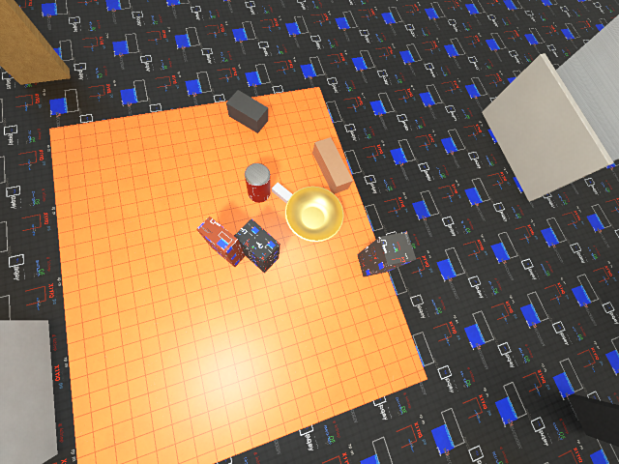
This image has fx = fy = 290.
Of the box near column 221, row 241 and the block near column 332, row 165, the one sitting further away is the block.
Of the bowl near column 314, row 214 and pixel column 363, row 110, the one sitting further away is pixel column 363, row 110.
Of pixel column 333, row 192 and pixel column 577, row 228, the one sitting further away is pixel column 577, row 228.
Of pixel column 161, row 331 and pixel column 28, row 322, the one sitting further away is pixel column 28, row 322.
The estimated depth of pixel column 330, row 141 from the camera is 884 mm.
